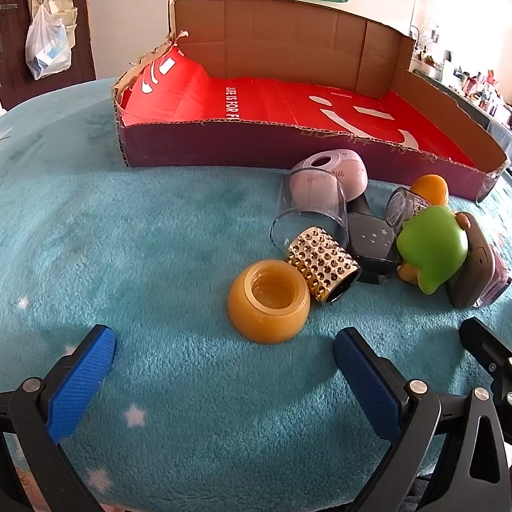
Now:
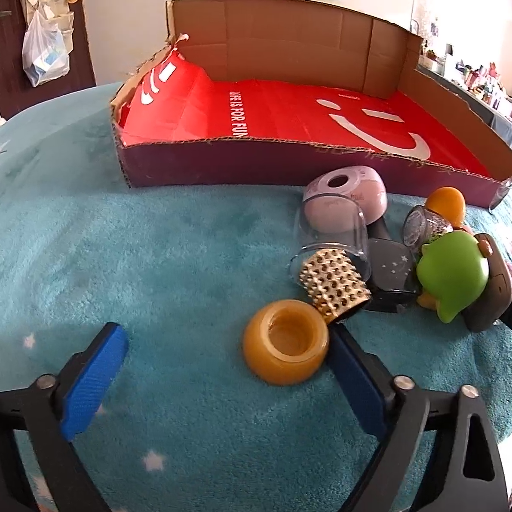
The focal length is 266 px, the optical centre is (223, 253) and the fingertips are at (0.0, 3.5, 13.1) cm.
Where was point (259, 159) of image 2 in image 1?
[248, 142]
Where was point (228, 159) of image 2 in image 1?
[220, 141]
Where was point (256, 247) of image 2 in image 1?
[242, 219]
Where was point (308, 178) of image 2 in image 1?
[295, 162]
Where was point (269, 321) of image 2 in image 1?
[252, 278]
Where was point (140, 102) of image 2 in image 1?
[141, 90]
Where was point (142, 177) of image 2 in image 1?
[139, 157]
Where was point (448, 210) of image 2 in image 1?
[431, 194]
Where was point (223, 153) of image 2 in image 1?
[215, 135]
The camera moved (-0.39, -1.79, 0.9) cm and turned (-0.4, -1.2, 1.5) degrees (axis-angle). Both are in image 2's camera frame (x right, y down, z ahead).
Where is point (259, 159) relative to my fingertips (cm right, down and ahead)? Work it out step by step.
In image 1: (248, 142)
Lens distortion: too large to triangulate
Estimated depth ≈ 15.1 cm
Right of the camera ≈ 2.1 cm
Down from the camera ≈ -5.6 cm
Offset = (right, down, depth) - fingertips = (2.1, -5.6, 15.1) - (0.0, 3.5, 13.1) = (2.1, -9.1, 2.0) cm
Would closing now pinch that exact spot? no
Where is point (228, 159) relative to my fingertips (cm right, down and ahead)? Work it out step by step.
In image 1: (220, 141)
Lens distortion: too large to triangulate
Estimated depth ≈ 15.1 cm
Right of the camera ≈ 0.3 cm
Down from the camera ≈ -5.6 cm
Offset = (right, down, depth) - fingertips = (0.3, -5.6, 15.1) - (0.0, 3.5, 13.1) = (0.3, -9.1, 2.0) cm
Would closing now pinch that exact spot? no
